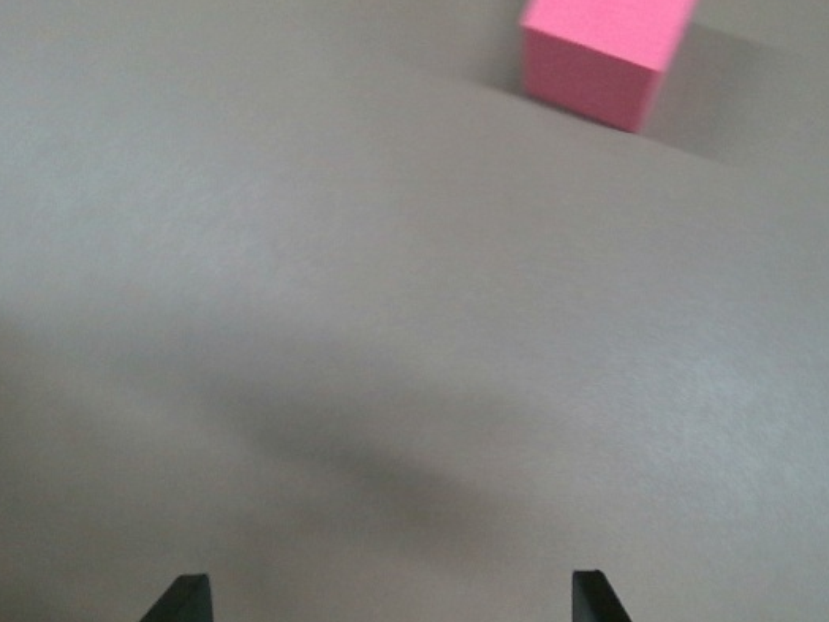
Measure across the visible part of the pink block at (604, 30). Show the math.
Physical span ≈ 6.2 cm
Edges: (529, 2), (673, 56)
Span in the image = √((673 - 529)² + (56 - 2)²) = 154 px
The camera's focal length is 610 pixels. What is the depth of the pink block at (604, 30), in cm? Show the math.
Distance = focal length × physical span / span in the image = 610 × 6.2 / 154 = 24.6 cm
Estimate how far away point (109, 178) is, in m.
0.339
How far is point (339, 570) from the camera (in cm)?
30.3
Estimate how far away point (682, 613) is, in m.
0.278
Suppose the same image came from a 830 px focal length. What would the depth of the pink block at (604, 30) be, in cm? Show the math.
Distance = focal length × physical span / span in the image = 830 × 6.2 / 154 = 33.4 cm
